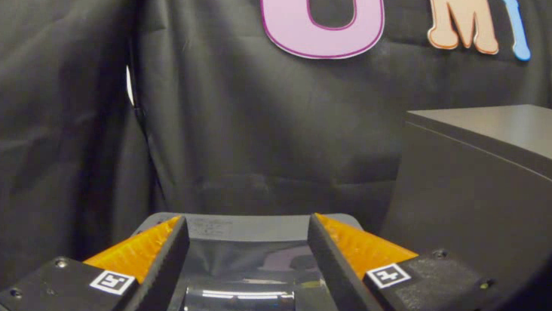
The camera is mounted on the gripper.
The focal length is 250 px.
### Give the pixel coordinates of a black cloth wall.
[64, 65]

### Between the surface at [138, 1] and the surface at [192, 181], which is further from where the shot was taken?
The surface at [192, 181].

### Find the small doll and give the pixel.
Not visible.

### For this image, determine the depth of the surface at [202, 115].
Around 50.1 centimeters.

